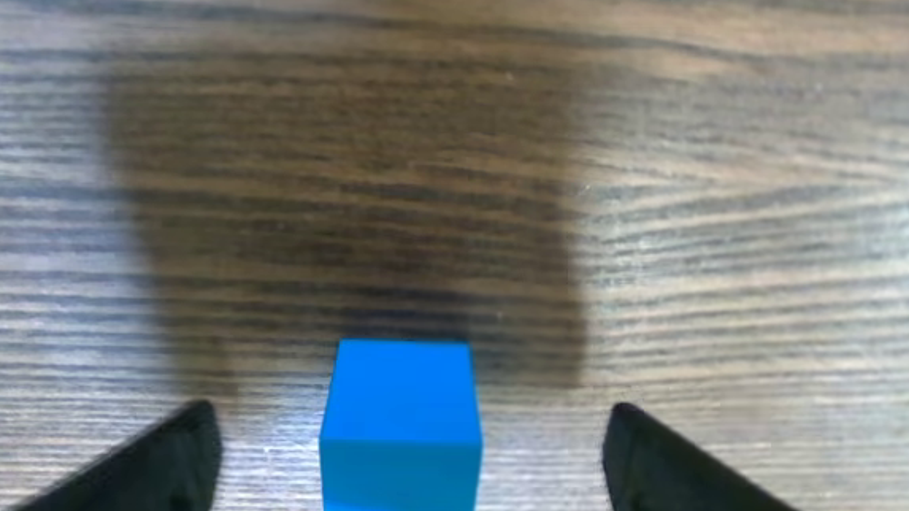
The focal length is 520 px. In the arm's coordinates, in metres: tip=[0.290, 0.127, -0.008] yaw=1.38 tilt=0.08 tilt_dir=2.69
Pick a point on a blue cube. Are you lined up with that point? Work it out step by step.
Blue cube: at (400, 440)
Where the gripper would land: (414, 429)
Error right in the picture ~ -0.002 m
Error up in the picture ~ 0.012 m (as if seen from straight overhead; perspective puts the point's pixel below the landing spot)
Picture right, in the arm's axes = (cos(yaw), sin(yaw)) = (cos(1.38), sin(1.38)) = (0.190, 0.982)
Picture up, in the arm's axes = (-sin(yaw), cos(yaw)) = (-0.982, 0.190)
Move = error right * picture right + error up * picture up = -0.002 * (0.190, 0.982) + 0.012 * (-0.982, 0.190) = (-0.012, 0.000) m
New position = tip + move = (0.290, 0.127) + (-0.012, 0.000) = (0.278, 0.127) m
Distance to move = sqrt((-0.012)**2 + 0.000**2) = 0.012 m
Lined up (within 0.02 m)? 0.012 < 0.02, so yes
